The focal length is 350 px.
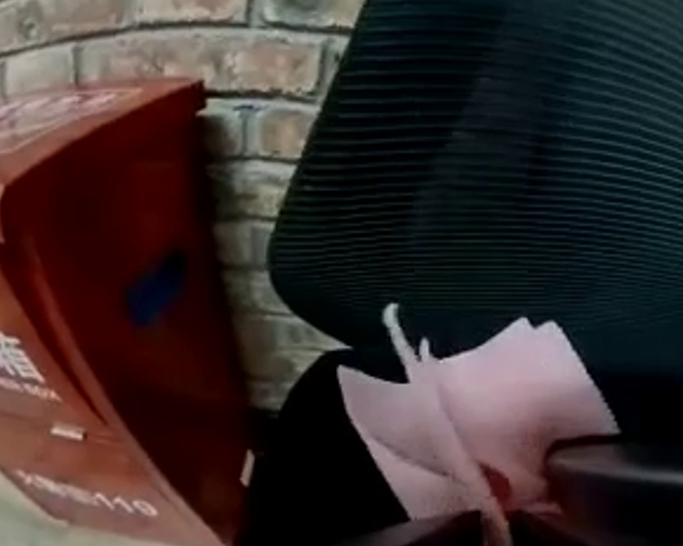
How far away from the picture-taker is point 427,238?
14.2 centimetres

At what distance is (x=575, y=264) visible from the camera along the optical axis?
137 mm

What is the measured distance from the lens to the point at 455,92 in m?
0.11

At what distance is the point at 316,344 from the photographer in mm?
459

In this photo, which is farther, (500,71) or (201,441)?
(201,441)

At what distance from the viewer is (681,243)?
11.6 cm

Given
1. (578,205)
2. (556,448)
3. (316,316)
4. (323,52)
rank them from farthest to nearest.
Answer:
(323,52) → (316,316) → (578,205) → (556,448)

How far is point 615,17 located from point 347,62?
0.09 m

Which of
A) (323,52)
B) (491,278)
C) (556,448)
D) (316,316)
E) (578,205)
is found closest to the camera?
(556,448)

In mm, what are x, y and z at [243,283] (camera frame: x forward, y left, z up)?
(423, 109, -11)

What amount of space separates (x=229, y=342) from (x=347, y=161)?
1.223 feet

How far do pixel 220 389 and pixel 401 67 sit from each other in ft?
1.35

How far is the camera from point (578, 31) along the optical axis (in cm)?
9.2

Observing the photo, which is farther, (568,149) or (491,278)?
(491,278)

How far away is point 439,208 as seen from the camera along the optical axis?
13.4cm

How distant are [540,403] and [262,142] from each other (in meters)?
0.32

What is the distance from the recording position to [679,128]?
0.10 metres

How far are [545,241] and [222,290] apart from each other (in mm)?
367

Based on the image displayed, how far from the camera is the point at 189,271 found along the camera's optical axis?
13.71 inches

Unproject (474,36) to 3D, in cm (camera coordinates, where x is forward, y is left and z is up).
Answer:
(10.1, -3.5, 7.7)

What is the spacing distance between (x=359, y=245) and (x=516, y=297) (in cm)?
7.7

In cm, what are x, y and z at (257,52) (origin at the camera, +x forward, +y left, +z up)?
(29.8, 7.9, 18.1)

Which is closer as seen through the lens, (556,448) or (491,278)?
(556,448)
